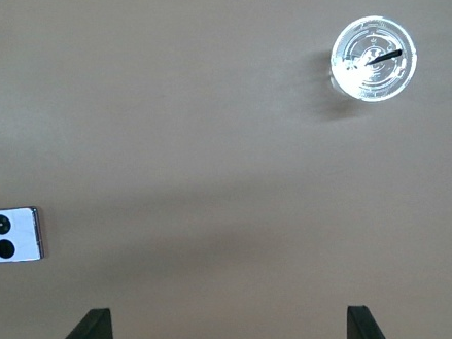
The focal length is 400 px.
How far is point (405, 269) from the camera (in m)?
0.621
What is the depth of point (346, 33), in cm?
45.0
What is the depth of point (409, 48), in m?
0.450
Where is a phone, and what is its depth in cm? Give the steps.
Location: (16, 234)
Edges: (11, 208), (19, 261)
Apparent size = sqrt((19 - 11)^2 + (261 - 208)^2) = 54 px
Physical size ≈ 8.6 cm
Depth = focal length * physical size / apparent size = 400 * 8.6 / 54 = 63.7 cm
